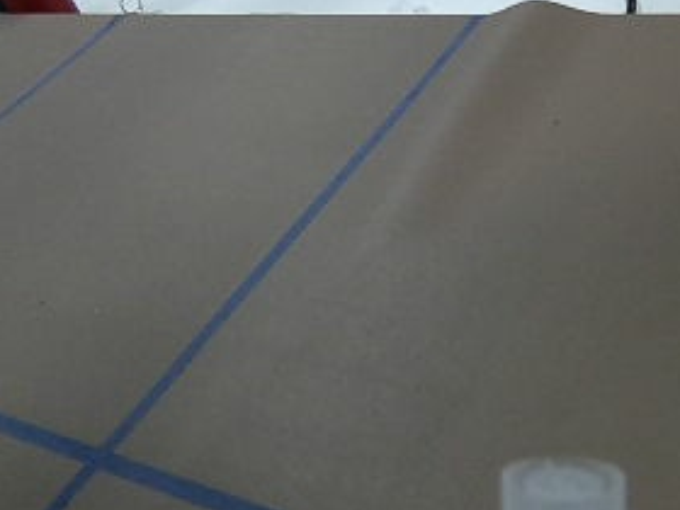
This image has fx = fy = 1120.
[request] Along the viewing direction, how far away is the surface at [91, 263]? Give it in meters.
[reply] I'd estimate 0.736 meters.
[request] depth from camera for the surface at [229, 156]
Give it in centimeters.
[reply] I'd estimate 77.0 centimeters.
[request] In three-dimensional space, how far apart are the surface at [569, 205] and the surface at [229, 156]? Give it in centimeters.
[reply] That's roughly 27.1 centimeters.
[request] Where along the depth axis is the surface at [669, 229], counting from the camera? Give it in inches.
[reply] Maybe 21.4 inches.
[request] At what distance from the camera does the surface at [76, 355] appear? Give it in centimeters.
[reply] Depth: 66.4 centimeters.
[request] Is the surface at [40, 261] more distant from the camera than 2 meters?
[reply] no
